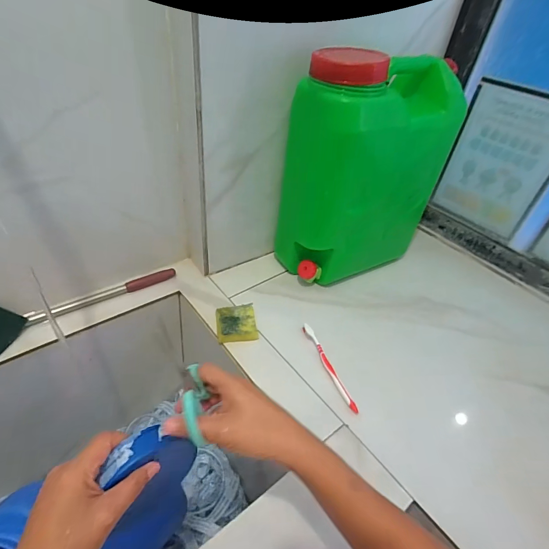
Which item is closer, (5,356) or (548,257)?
(5,356)

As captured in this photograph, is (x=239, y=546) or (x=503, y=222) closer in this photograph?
(x=239, y=546)

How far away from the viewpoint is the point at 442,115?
2.070 feet

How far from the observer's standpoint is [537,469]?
531mm

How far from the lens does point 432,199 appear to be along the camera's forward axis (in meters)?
0.934

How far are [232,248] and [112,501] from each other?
52.9 cm

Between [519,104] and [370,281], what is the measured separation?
47.6 centimetres

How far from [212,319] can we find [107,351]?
0.222 meters

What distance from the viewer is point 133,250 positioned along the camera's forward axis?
27.02 inches

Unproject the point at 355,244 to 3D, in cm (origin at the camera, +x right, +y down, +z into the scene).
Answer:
(16.3, -5.9, 70.0)

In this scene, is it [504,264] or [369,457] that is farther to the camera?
[504,264]

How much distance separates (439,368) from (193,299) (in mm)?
499

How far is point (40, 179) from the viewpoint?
52.4 cm

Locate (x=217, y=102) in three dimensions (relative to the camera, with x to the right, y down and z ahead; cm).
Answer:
(-9.5, -28.6, 58.0)

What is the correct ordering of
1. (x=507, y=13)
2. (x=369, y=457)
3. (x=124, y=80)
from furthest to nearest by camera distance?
1. (x=507, y=13)
2. (x=124, y=80)
3. (x=369, y=457)

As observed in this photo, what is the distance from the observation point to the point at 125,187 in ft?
2.014

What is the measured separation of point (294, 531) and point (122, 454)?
262 mm

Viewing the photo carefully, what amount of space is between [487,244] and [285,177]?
55.0 centimetres

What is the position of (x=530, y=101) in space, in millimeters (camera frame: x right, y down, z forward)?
(525, -354, 716)

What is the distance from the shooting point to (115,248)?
0.664 meters

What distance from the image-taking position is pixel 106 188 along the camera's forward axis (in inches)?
23.52

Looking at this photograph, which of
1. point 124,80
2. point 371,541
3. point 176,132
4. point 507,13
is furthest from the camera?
point 507,13

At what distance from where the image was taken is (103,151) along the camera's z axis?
57.4 centimetres
